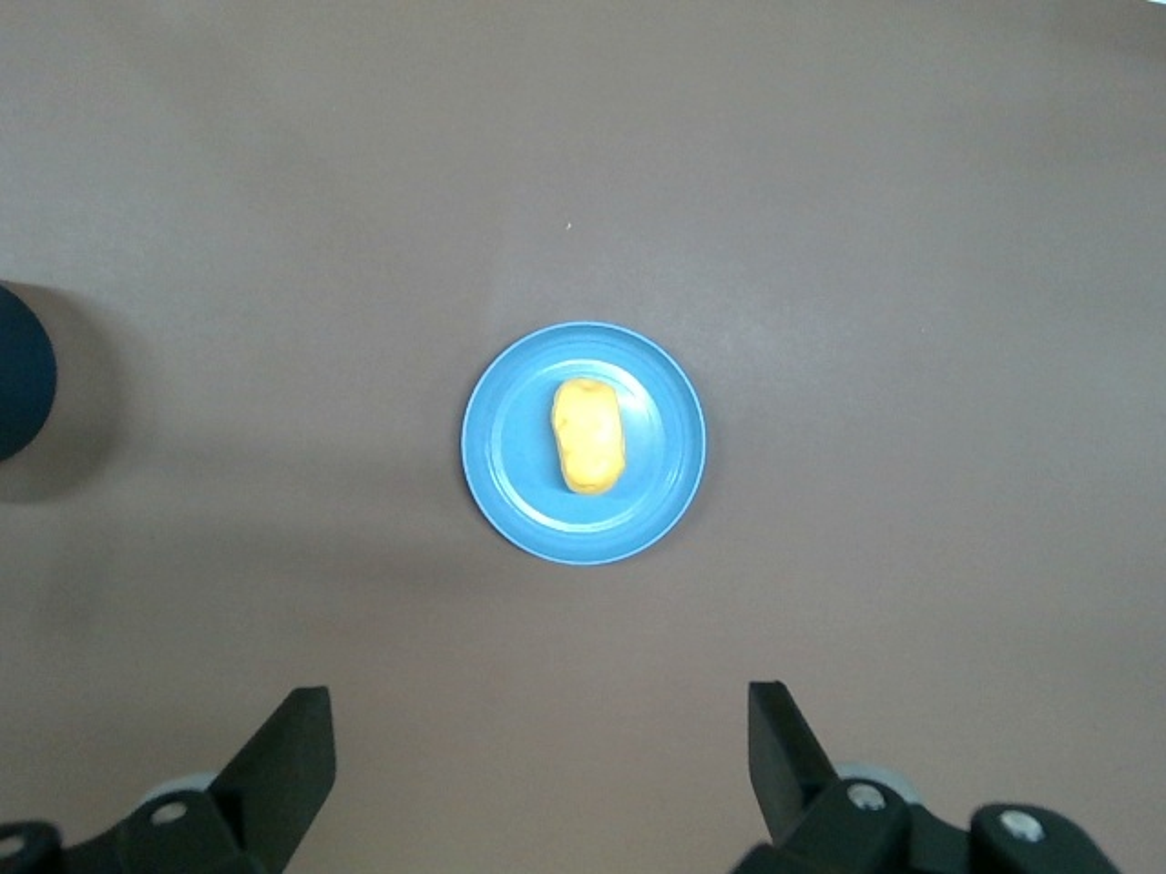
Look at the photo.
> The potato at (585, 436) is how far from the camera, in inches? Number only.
21.3
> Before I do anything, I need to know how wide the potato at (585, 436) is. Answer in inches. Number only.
2.0
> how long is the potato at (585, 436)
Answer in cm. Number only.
9.1
